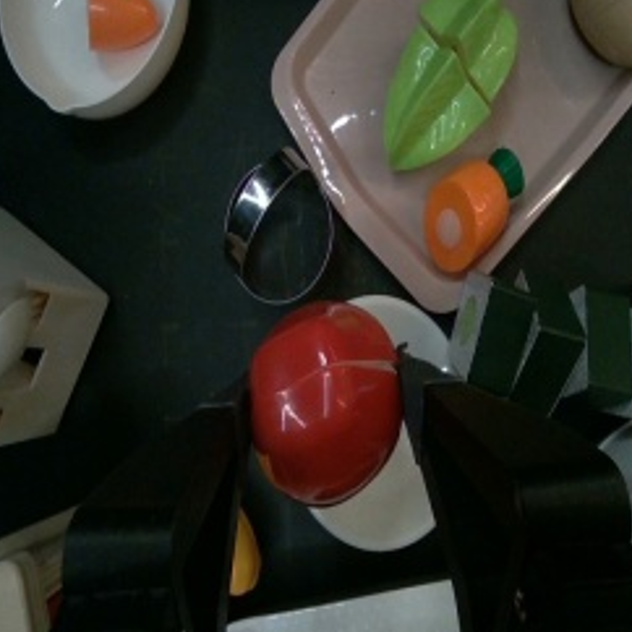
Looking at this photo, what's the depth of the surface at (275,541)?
approximately 9.5 inches
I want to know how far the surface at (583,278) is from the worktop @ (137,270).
approximately 10.5 inches
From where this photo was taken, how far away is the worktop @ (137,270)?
approximately 10.4 inches
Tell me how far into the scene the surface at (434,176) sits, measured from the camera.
approximately 9.4 inches
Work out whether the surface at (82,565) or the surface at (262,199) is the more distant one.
the surface at (262,199)
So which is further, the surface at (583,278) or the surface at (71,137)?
the surface at (71,137)
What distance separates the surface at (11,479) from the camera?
approximately 10.6 inches
